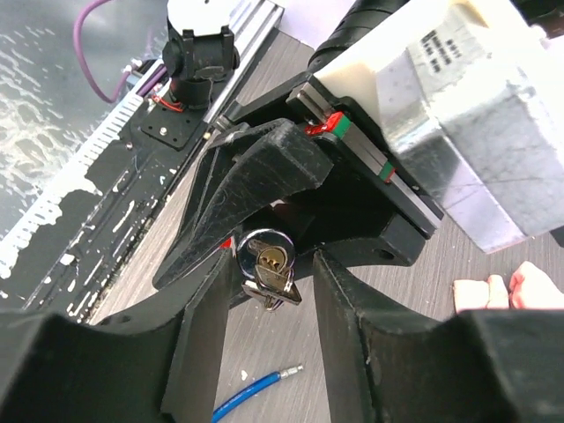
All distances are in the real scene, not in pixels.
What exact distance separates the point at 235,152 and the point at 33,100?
18.88 inches

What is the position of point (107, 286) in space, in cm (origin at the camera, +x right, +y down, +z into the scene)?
(-20.7, 8.7, 42.0)

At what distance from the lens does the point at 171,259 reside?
0.573 feet

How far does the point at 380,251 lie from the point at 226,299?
0.061 m

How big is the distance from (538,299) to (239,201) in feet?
1.858

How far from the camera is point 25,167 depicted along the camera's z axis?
1.459 feet

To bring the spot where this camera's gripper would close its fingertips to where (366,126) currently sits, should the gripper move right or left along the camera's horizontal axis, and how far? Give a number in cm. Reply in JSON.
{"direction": "right", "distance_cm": 3.2}

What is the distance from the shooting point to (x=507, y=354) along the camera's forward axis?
3.2cm

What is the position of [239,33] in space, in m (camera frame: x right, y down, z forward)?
(-0.071, -0.343, 0.646)

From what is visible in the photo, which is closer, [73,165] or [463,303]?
[73,165]

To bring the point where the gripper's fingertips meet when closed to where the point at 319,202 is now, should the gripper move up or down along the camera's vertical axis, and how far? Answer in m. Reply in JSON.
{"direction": "up", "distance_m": 0.024}

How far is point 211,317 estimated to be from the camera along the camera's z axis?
0.327 ft

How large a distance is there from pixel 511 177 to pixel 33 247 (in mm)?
486

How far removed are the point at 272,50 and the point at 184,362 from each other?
0.675 m

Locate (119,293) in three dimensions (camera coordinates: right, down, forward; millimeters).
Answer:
(-193, 95, 420)

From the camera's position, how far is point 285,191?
0.393ft

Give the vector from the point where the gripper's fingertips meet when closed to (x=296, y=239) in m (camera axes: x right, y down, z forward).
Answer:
(0.011, -0.007, 0.006)

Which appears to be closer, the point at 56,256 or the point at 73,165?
the point at 56,256

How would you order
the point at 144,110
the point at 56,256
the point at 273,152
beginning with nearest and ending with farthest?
1. the point at 273,152
2. the point at 56,256
3. the point at 144,110

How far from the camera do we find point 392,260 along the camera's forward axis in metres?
0.132

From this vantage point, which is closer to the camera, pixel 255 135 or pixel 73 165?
pixel 255 135

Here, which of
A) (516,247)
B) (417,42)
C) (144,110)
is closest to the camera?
(417,42)

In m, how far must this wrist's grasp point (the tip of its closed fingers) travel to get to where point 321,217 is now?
0.028

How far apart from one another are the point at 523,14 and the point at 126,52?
0.588m

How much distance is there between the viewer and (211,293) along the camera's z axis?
101mm

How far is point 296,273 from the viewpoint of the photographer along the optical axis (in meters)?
0.160

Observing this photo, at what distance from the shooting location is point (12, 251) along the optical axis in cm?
40.4
